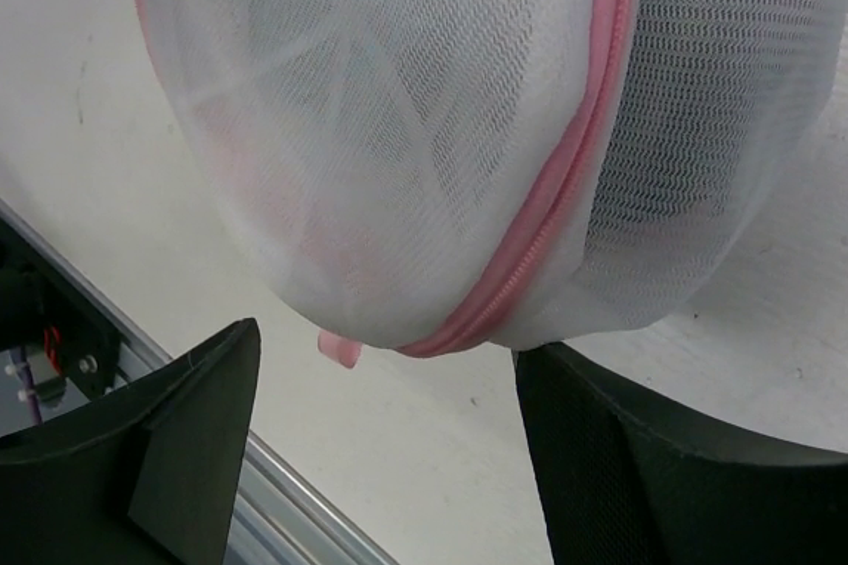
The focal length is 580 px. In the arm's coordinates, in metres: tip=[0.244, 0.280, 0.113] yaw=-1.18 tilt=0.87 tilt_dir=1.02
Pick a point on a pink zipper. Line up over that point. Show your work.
Pink zipper: pixel (528, 241)
Where the gripper would land: (530, 244)
Offset right in the image ~ 0.047 m
Offset up in the image ~ 0.028 m
Image right, in the arm's axes = (cos(yaw), sin(yaw)) = (cos(-1.18), sin(-1.18)) = (0.381, -0.925)
Image up, in the arm's axes = (-sin(yaw), cos(yaw)) = (0.925, 0.381)
Move = offset right * image right + offset up * image up = 0.047 * (0.381, -0.925) + 0.028 * (0.925, 0.381) = (0.044, -0.033) m
New position = tip + move = (0.244, 0.280) + (0.044, -0.033) = (0.288, 0.247) m
Length of the move = sqrt(0.044**2 + (-0.033)**2) = 0.055 m
Lined up already (within 0.02 m)? 0.055 >= 0.02, so no
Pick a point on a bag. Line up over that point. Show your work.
Bag: pixel (485, 110)
Where the gripper would land: (530, 244)
Offset right in the image ~ 0.041 m (as if seen from straight overhead; perspective puts the point's pixel left of the landing spot)
Offset up in the image ~ 0.050 m
Image right, in the arm's axes = (cos(yaw), sin(yaw)) = (cos(-1.18), sin(-1.18)) = (0.381, -0.925)
Image up, in the arm's axes = (-sin(yaw), cos(yaw)) = (0.925, 0.381)
Move = offset right * image right + offset up * image up = 0.041 * (0.381, -0.925) + 0.050 * (0.925, 0.381) = (0.062, -0.019) m
New position = tip + move = (0.244, 0.280) + (0.062, -0.019) = (0.306, 0.261) m
Length of the move = sqrt(0.062**2 + (-0.019)**2) = 0.065 m
Lined up already (within 0.02 m)? 0.065 >= 0.02, so no
